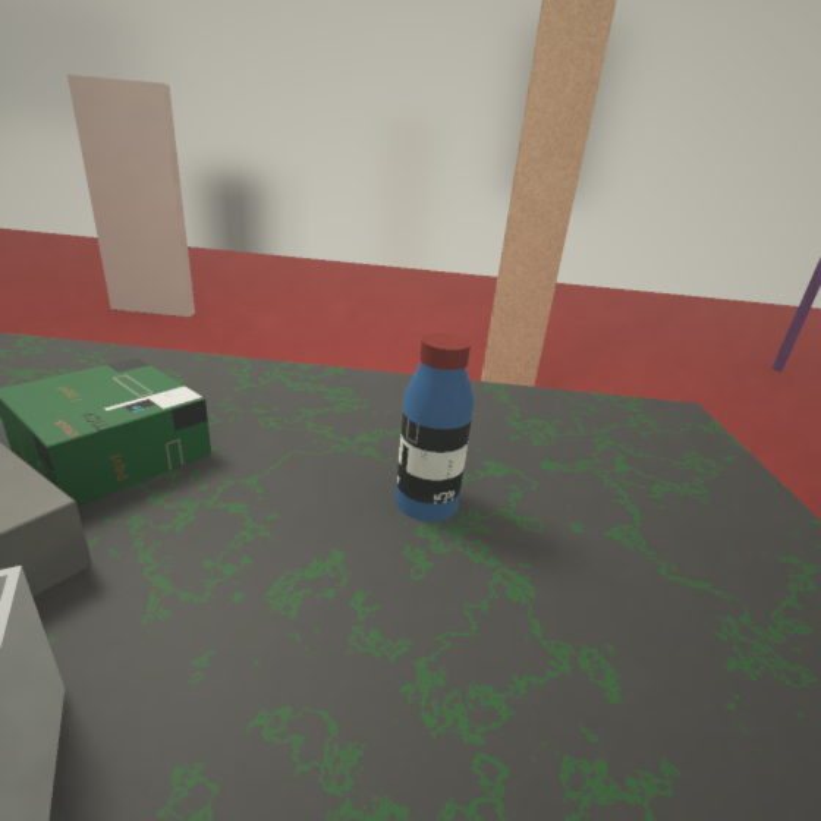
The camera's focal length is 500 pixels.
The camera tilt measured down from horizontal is 27 degrees.
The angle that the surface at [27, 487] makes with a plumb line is 90 degrees.
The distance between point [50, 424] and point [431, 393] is 241 millimeters.
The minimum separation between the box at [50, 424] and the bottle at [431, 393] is 148 millimeters.
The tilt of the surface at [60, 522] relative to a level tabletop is 90 degrees.
